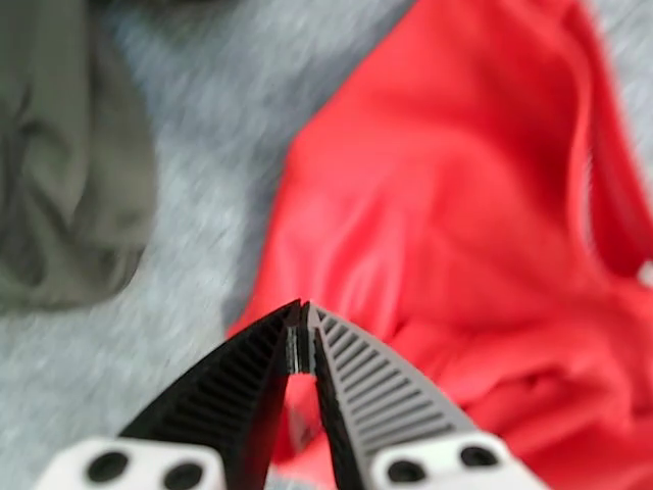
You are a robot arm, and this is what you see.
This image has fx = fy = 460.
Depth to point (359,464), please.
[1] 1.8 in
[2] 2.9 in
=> 2
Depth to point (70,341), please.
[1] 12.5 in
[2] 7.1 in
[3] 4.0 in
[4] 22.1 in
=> 2
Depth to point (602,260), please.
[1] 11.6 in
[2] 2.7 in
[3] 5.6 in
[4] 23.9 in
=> 3
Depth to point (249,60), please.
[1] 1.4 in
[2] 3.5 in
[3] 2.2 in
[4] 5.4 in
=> 4
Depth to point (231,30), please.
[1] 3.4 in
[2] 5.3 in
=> 2
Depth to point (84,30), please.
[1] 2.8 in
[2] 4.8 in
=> 2
